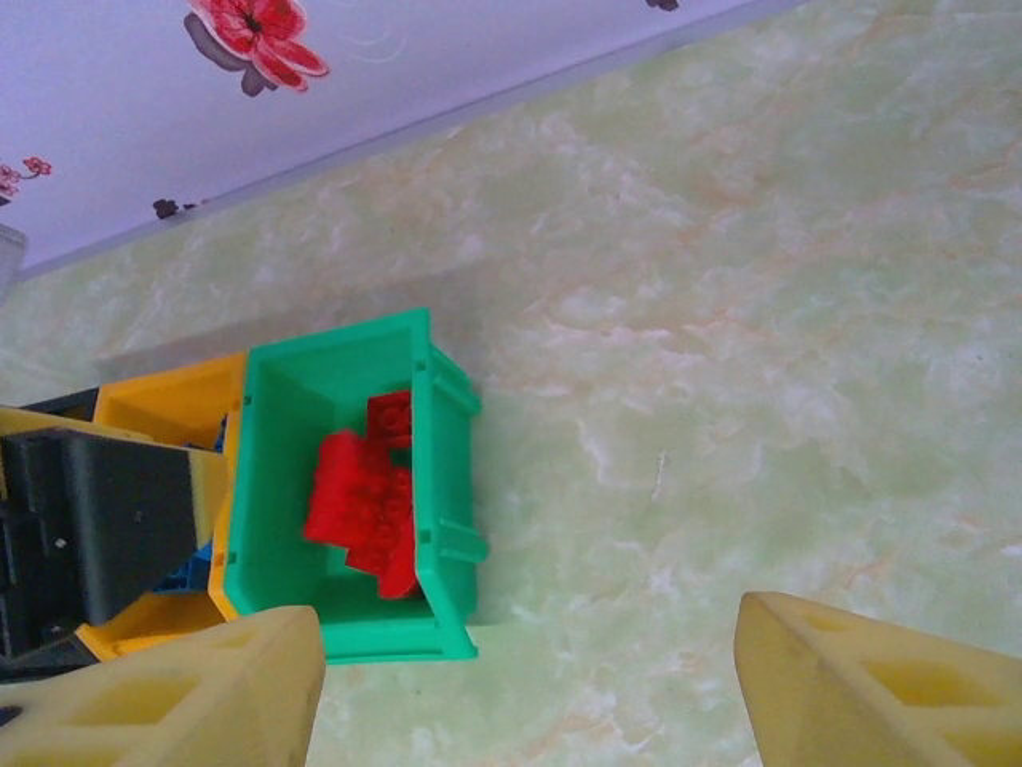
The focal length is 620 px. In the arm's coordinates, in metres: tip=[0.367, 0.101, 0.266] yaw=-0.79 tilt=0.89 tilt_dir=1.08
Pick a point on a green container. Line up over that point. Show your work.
Green container: pixel (310, 384)
Where the gripper would land: (700, 642)
Error right in the picture: about -0.218 m
Error up in the picture: about 0.158 m
Picture right, in the arm's axes = (cos(yaw), sin(yaw)) = (cos(-0.79), sin(-0.79)) = (0.704, -0.710)
Picture up, in the arm's axes = (-sin(yaw), cos(yaw)) = (0.710, 0.704)
Move = error right * picture right + error up * picture up = -0.218 * (0.704, -0.710) + 0.158 * (0.710, 0.704) = (-0.041, 0.266) m
New position = tip + move = (0.367, 0.101) + (-0.041, 0.266) = (0.326, 0.367) m
Distance to move = sqrt((-0.041)^2 + 0.266^2) = 0.269 m
Lined up already (within 0.02 m)? 0.269 >= 0.02, so no
